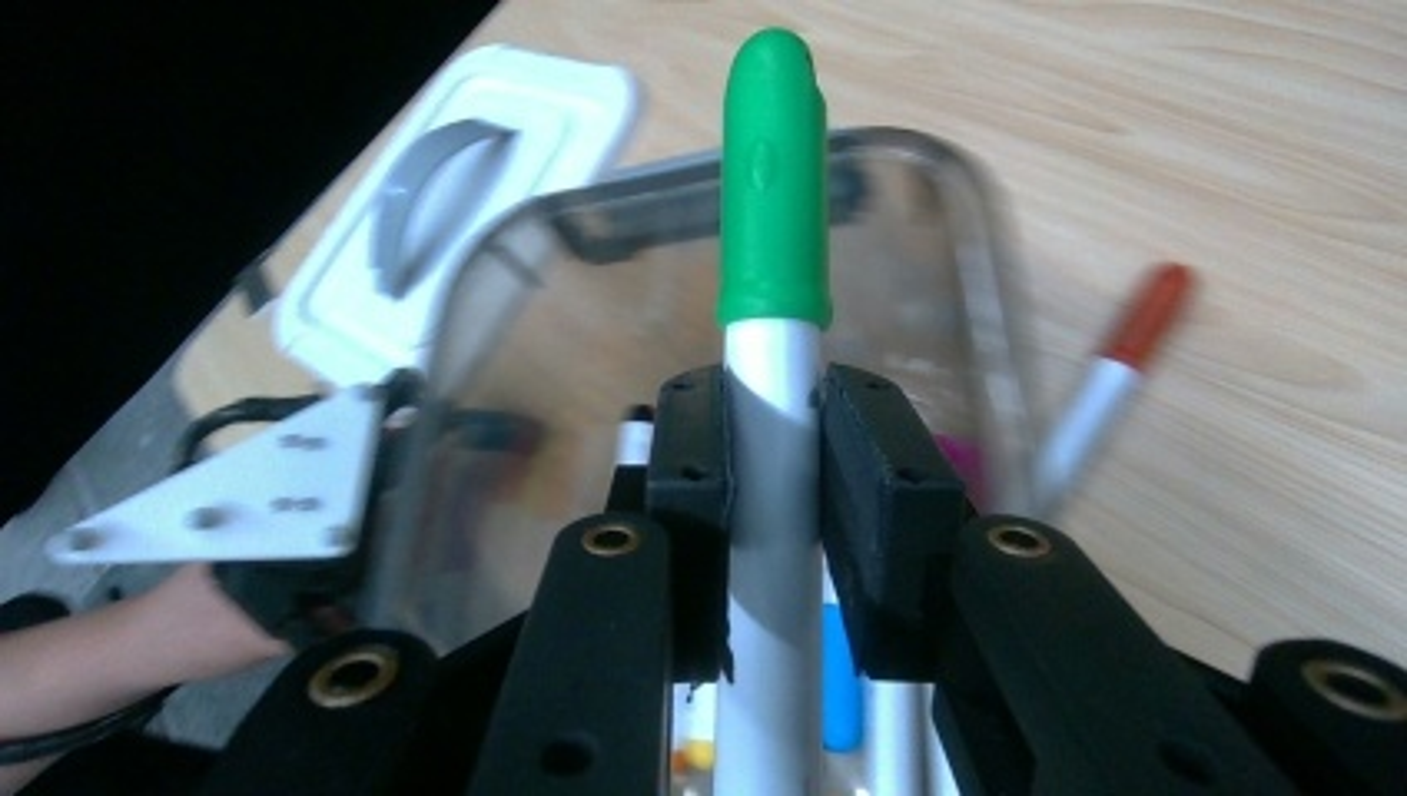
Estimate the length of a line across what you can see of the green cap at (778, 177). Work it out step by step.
Physical span ≈ 1.5 cm
Edge pixels: (725, 176), (825, 179)
Apparent span = √((825 − 725)² + (179 − 176)²) = 100 px
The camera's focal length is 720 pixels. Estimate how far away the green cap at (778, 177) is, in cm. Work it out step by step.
Distance = focal length × physical span / apparent span = 720 × 1.5 / 100 = 10.8 cm
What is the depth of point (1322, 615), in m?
0.220
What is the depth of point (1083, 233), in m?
0.293
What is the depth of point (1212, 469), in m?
0.245
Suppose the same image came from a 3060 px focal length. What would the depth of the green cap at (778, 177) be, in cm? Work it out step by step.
Distance = focal length × physical span / apparent span = 3060 × 1.5 / 100 = 45.9 cm
